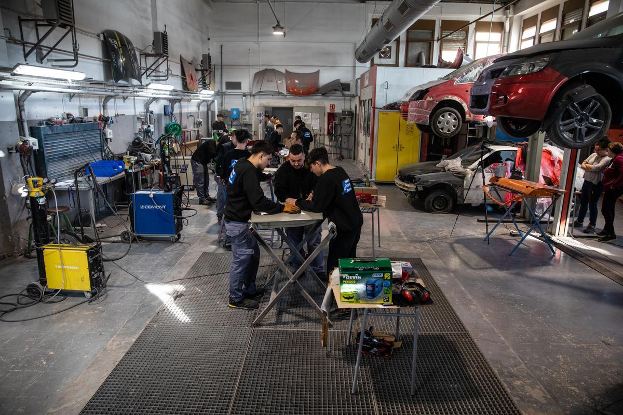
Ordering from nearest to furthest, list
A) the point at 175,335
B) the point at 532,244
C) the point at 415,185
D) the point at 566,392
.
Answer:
the point at 566,392 → the point at 175,335 → the point at 532,244 → the point at 415,185

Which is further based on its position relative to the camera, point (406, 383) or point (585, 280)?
point (585, 280)

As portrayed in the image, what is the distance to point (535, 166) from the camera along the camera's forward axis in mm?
7969

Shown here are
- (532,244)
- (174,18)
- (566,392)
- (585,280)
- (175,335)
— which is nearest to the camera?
(566,392)

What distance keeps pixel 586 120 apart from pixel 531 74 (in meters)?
0.78

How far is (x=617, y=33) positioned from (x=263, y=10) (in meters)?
16.0

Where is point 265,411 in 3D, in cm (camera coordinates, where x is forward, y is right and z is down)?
(315, -35, 157)

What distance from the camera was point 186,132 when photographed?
14484 mm

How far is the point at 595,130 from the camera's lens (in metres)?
4.43

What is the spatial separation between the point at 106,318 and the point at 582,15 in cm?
1535

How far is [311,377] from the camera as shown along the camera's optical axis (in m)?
3.53

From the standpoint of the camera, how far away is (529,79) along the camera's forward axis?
4430mm

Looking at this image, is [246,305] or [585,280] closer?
[246,305]

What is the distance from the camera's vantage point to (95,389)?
3.35 meters

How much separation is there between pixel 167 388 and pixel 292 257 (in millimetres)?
1908

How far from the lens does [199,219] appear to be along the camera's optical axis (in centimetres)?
834

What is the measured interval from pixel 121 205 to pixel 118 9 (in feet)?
15.7

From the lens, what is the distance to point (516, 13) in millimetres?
17422

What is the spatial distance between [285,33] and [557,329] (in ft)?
55.4

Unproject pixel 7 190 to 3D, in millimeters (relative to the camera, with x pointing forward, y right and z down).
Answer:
(5895, -4394, -251)

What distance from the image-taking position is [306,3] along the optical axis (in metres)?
17.9

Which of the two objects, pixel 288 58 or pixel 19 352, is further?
pixel 288 58

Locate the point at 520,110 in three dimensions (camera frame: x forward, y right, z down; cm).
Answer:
(449, 230, -107)
